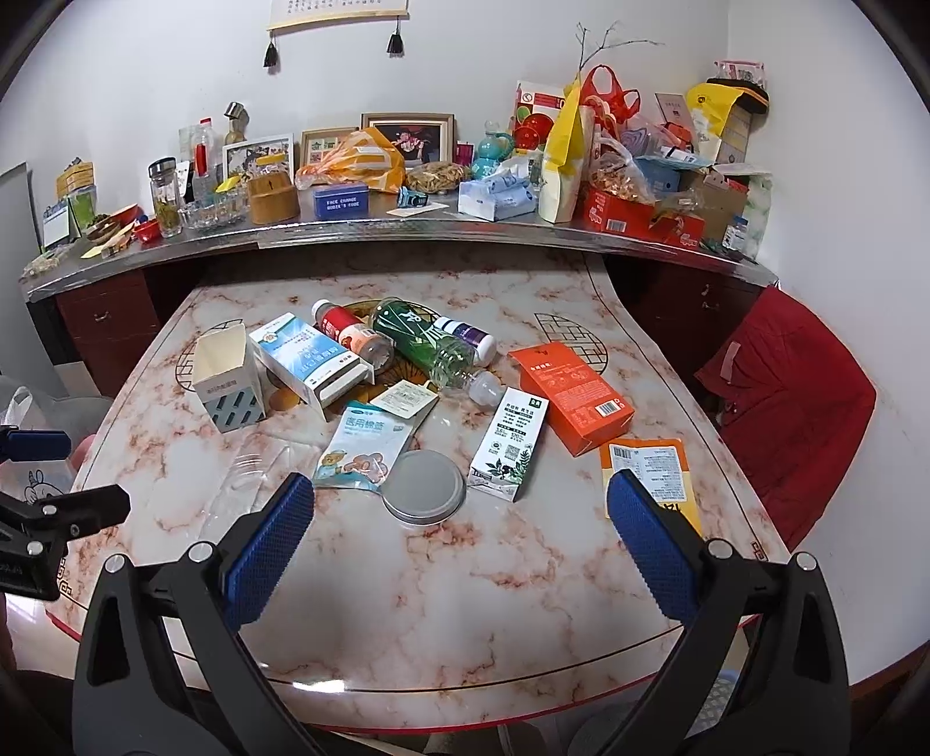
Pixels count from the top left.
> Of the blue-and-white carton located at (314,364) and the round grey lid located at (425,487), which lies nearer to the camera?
Closer: the round grey lid
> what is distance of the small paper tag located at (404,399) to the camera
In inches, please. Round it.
The camera is 17 inches from the small paper tag located at (404,399).
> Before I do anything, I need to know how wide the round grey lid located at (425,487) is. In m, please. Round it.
It measures about 0.08 meters.
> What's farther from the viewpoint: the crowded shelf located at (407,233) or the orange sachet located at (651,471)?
the crowded shelf
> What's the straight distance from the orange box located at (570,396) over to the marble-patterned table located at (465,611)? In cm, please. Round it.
It's about 27 centimeters.
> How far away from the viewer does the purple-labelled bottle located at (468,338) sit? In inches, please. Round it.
19 inches from the camera.
